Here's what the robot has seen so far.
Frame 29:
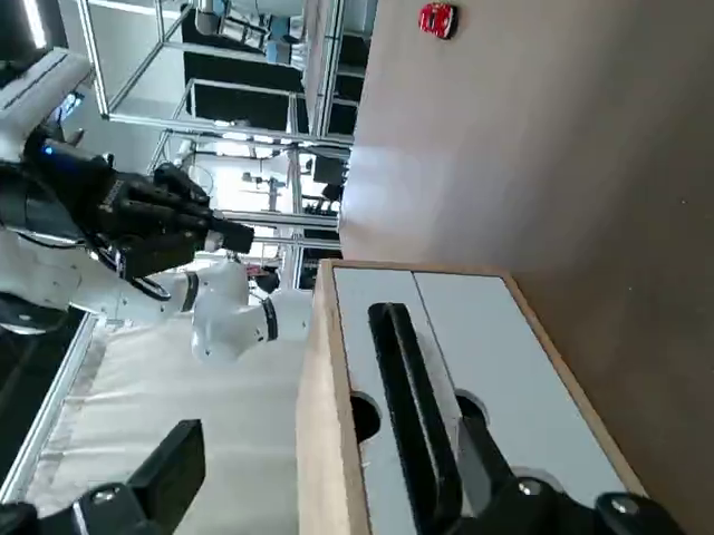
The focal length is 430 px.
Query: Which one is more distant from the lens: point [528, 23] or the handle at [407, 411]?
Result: Point [528, 23].
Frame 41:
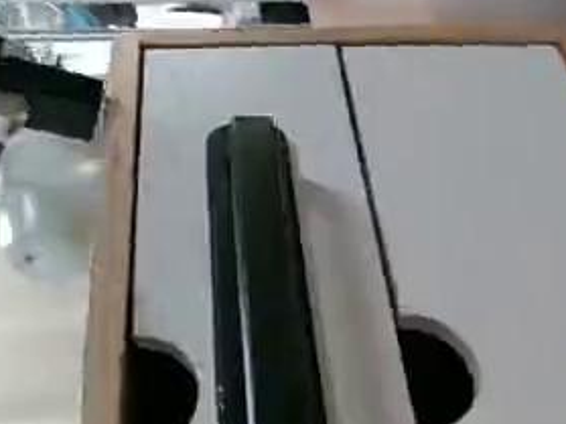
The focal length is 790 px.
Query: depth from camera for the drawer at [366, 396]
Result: 22.8 cm.
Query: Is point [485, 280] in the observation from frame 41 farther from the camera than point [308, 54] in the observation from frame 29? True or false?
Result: False.
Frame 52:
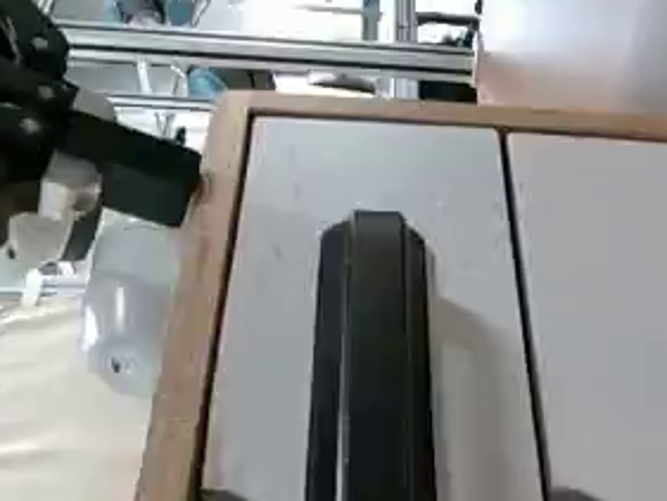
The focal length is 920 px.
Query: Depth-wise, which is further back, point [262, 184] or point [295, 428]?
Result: Point [262, 184].
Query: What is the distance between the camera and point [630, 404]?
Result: 23.0 cm.
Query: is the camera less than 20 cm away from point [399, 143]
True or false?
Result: False.
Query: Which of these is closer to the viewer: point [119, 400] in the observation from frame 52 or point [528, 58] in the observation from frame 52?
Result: Point [528, 58] in the observation from frame 52.
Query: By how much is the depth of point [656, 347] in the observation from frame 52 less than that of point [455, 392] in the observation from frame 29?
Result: 9.4 cm.
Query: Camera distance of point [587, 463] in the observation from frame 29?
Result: 30.5 cm.
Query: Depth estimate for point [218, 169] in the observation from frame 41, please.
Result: 27.4 cm.
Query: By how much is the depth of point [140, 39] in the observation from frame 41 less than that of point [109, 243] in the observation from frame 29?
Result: 5.7 cm.
